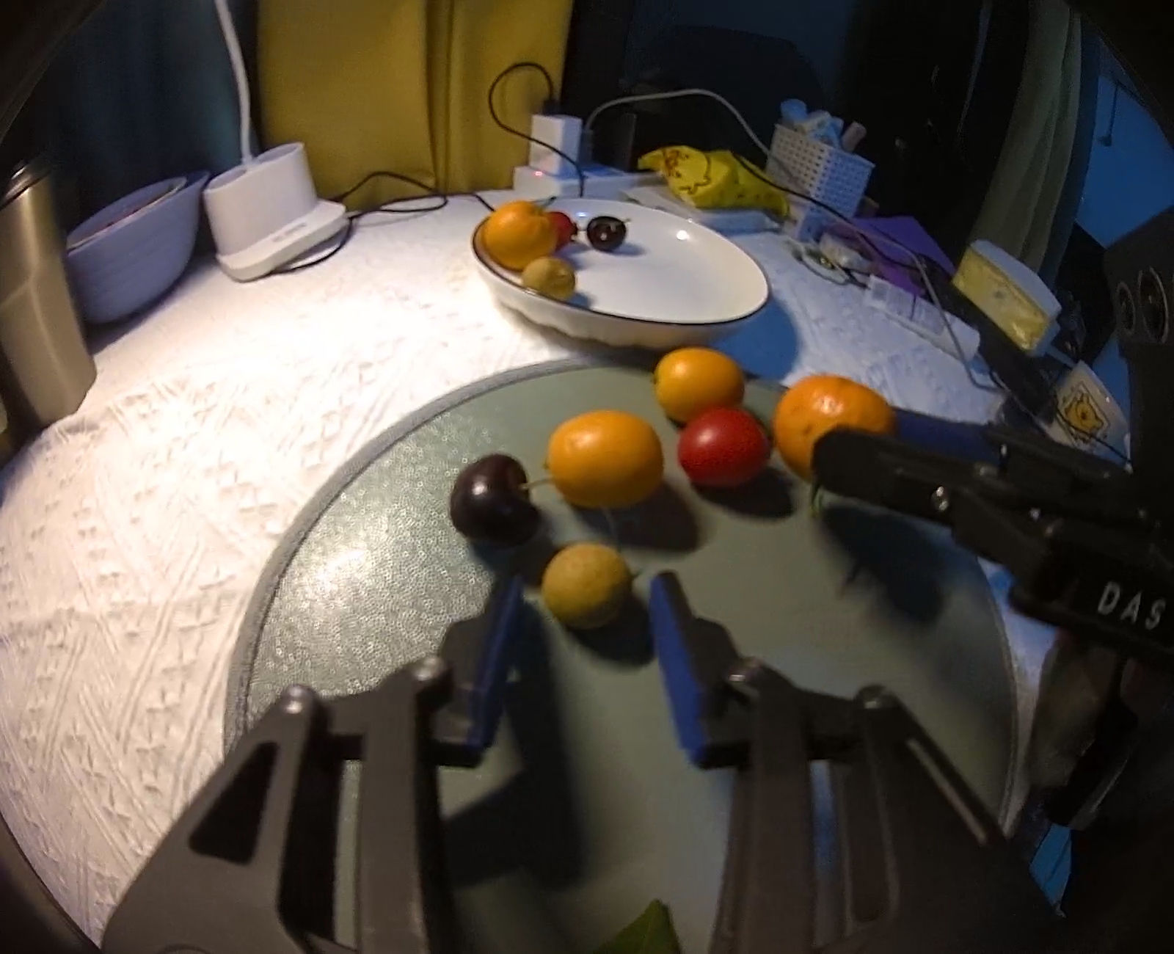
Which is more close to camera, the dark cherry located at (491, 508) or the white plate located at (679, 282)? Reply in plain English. Looking at the dark cherry located at (491, 508) and the white plate located at (679, 282), what sits nearer the lens is the dark cherry.
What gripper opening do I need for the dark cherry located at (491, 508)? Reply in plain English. The true width of the dark cherry located at (491, 508) is 0.024 m.
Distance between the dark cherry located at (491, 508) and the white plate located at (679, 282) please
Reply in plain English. From the dark cherry located at (491, 508) to the white plate located at (679, 282) it is 0.214 m.
